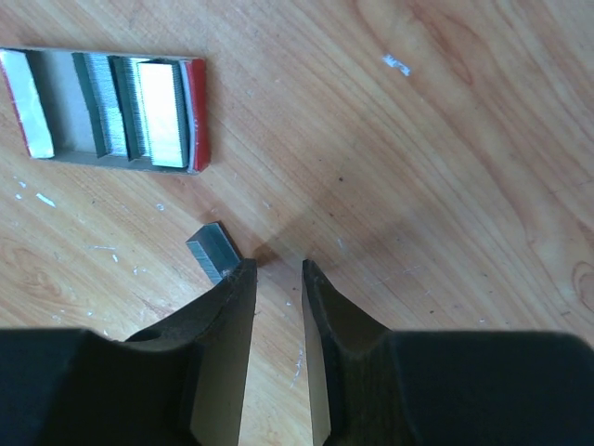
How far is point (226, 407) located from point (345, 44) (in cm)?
10.6

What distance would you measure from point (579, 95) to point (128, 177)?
0.512 feet

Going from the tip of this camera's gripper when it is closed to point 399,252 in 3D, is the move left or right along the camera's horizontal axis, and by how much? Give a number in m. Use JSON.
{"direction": "right", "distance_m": 0.047}

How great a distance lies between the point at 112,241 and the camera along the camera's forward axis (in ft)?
0.530

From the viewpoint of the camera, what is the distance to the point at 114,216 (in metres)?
0.154

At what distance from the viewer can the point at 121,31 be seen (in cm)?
11.7

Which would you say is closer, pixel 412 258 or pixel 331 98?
pixel 331 98

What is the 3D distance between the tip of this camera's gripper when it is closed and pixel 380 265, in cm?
4.1

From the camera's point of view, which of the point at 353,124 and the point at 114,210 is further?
the point at 114,210

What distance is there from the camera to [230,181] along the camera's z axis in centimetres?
13.7

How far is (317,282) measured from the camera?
11.5cm

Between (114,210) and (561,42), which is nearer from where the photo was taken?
(561,42)

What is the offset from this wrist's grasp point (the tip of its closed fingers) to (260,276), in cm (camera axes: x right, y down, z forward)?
(-0.8, 0.5, 0.8)

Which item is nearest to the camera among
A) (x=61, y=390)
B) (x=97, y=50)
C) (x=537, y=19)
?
(x=61, y=390)

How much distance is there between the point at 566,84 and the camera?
104mm

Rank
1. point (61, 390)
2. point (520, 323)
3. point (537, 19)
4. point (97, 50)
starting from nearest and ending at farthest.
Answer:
point (61, 390) → point (537, 19) → point (97, 50) → point (520, 323)

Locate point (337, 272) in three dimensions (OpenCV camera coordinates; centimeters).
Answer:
(1.8, 2.2, 15.0)

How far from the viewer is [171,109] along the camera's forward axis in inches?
4.64

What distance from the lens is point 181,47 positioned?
117 millimetres

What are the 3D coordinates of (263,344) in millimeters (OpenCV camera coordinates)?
(-15, 61, 178)

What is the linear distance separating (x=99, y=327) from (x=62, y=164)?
9.3cm

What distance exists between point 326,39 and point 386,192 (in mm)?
55

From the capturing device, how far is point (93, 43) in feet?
0.394

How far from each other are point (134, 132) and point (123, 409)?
0.349 ft

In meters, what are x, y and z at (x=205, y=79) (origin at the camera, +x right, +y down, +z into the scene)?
(-0.030, -0.047, 0.120)

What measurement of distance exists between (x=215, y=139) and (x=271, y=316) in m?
0.085

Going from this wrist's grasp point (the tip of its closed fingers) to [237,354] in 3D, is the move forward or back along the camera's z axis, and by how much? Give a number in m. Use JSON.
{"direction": "back", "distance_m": 0.047}
